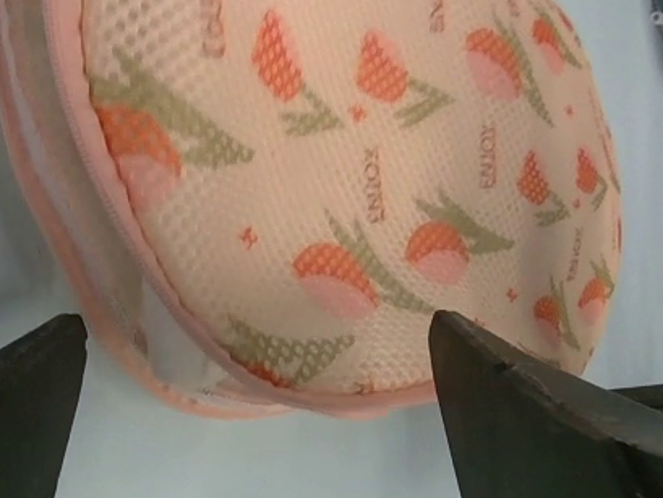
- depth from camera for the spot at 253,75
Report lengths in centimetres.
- about 14.4 cm
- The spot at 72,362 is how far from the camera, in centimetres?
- about 13.3 cm
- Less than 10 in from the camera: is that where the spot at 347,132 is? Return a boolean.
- true
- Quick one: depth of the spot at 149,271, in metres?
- about 0.127 m
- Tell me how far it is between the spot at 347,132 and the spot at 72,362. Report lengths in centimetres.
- about 8.9 cm
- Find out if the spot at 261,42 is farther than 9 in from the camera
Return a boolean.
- false
